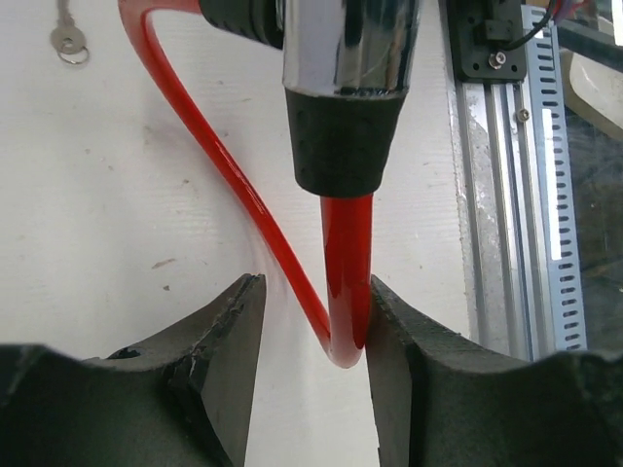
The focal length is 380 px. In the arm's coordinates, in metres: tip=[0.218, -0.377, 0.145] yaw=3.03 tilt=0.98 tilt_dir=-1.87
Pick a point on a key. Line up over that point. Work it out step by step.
Key: pixel (68, 39)
Going straight down, the gripper lands at: (312, 283)
Gap right in the picture ≈ -0.131 m
Gap up in the picture ≈ 0.151 m
Picture right, in the arm's axes = (cos(yaw), sin(yaw)) = (cos(3.03), sin(3.03)) = (-0.994, 0.111)
Picture up, in the arm's axes = (-sin(yaw), cos(yaw)) = (-0.111, -0.994)
Move = gap right · picture right + gap up · picture up = -0.131 · (-0.994, 0.111) + 0.151 · (-0.111, -0.994) = (0.113, -0.165) m
New position = tip + move = (0.218, -0.377) + (0.113, -0.165) = (0.331, -0.542) m
Length of the move = √(0.113² + (-0.165)²) = 0.200 m
Lined up before the move (within 0.02 m)? 0.200 ≥ 0.02, so no
